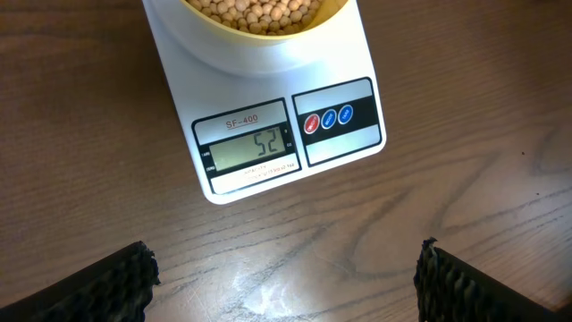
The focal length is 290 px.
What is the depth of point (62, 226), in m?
0.19
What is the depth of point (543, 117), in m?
0.31
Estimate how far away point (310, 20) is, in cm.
18.3
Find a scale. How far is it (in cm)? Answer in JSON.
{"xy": [279, 104], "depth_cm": 20.9}
